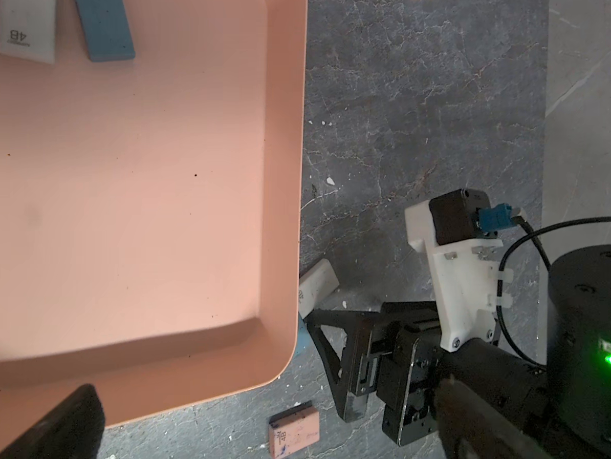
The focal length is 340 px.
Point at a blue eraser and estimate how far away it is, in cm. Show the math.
Pixel: (101, 15)
Edges: (79, 19), (125, 8)
Span in the image = √((125 − 79)² + (19 − 8)²) = 47 px
Physical span ≈ 2.5 cm
Distance from the camera = focal length × physical span ÷ span in the image = 340 × 2.5 ÷ 47 = 18.1 cm
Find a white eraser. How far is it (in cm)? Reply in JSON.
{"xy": [26, 11], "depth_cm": 17.9}
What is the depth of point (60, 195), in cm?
19.4
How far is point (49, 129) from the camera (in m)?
0.190
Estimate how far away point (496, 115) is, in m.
0.420
